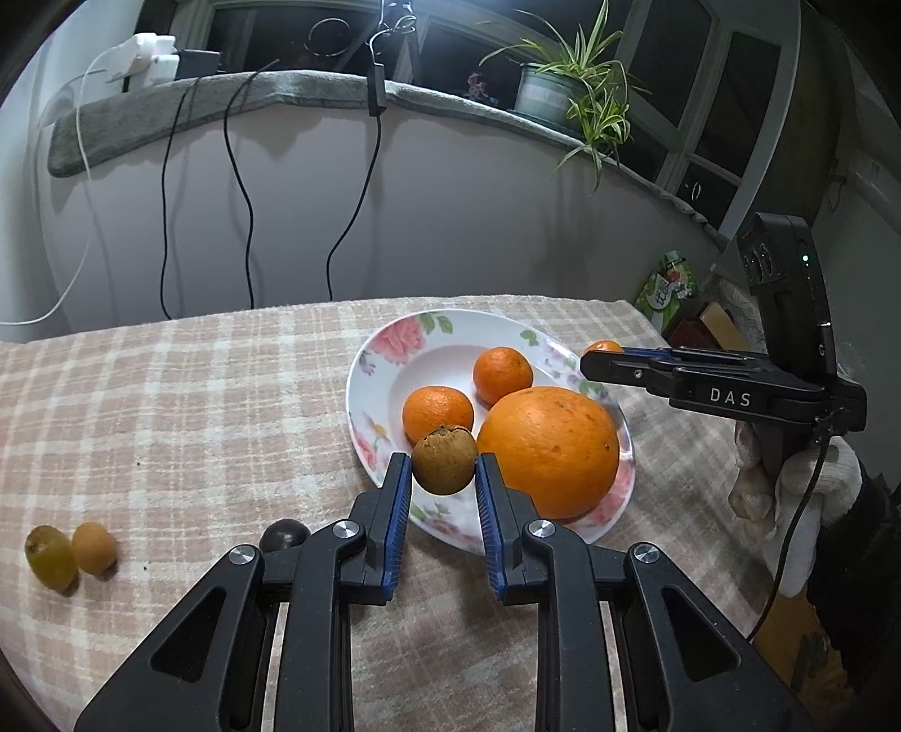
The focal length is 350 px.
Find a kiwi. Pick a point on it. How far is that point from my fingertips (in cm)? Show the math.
Where the fingertips would meet: pixel (443, 464), depth ~ 13.1 cm
Kiwi: pixel (445, 456), depth ~ 11.7 cm
Ahead = object depth - fingertip depth = 11.7 - 13.1 = -1.4 cm
Right of the fingertips ~ 0.1 cm
Down from the fingertips ~ -0.7 cm
Total distance = sqrt(ahead**2 + right**2 + down**2) = sqrt((-1.4)**2 + 0.1**2 + (-0.7)**2) = 1.6 cm
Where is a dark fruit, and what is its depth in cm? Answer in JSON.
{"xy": [286, 535], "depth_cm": 12.3}
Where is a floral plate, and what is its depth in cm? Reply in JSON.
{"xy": [436, 347], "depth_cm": 23.6}
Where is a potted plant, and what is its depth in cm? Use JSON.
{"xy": [564, 92], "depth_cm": 38.9}
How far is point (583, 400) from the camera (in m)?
0.164
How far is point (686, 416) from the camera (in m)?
0.296
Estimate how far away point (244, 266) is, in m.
0.382
